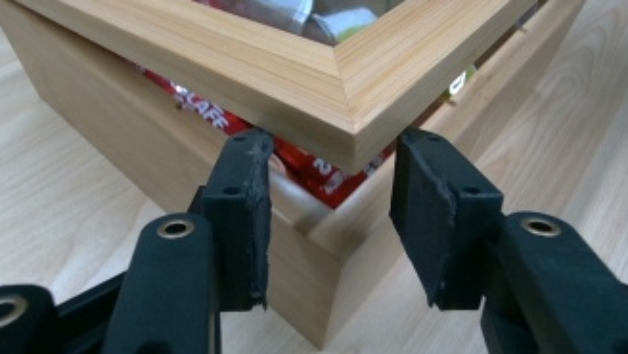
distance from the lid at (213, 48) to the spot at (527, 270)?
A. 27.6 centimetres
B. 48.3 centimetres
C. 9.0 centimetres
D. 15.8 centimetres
C
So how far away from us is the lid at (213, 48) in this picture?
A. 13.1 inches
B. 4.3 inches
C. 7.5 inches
B
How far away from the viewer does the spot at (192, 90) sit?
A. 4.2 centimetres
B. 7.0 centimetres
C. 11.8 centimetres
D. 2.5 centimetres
C
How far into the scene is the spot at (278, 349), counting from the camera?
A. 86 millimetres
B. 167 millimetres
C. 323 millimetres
B
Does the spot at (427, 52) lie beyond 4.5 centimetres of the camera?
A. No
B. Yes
B
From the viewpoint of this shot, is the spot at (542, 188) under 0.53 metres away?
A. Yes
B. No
A
